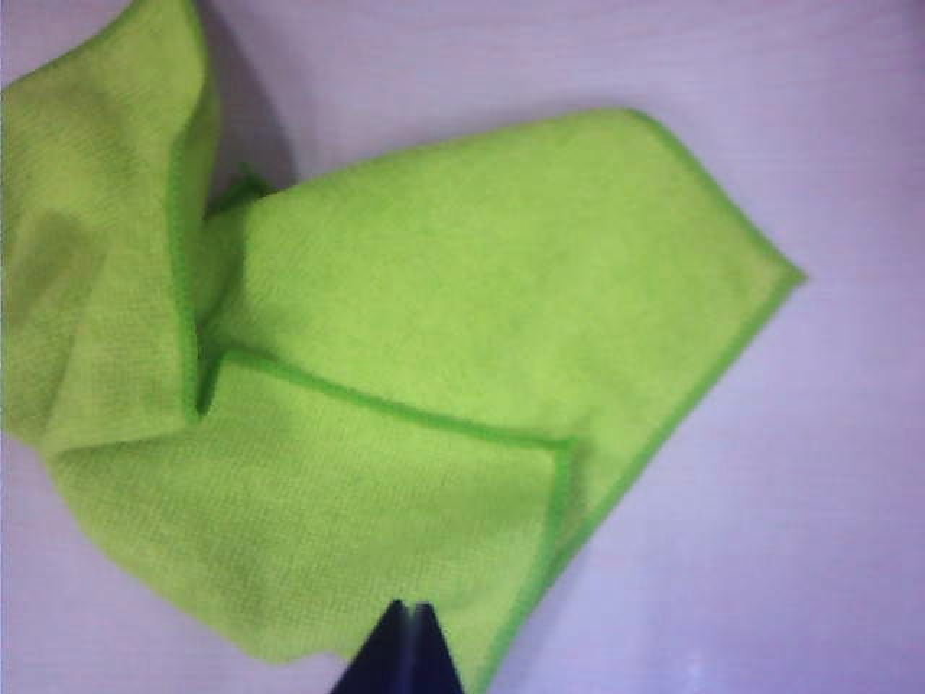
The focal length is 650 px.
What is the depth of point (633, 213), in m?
0.21
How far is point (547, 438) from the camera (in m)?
0.22
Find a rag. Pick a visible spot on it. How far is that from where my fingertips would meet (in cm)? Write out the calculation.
Where the fingertips would meet: at (410, 611), depth ≈ 9.5 cm
Rag: at (389, 421), depth ≈ 21.0 cm
Forward = object depth − fingertip depth = 21.0 − 9.5 = 11.5 cm
Right of the fingertips ≈ -1.8 cm
Down from the fingertips ≈ -1.5 cm
Distance = √(forward² + right² + down²) = √(11.5² + (-1.8)² + (-1.5)²) = 11.7 cm
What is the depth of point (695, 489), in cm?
22.9
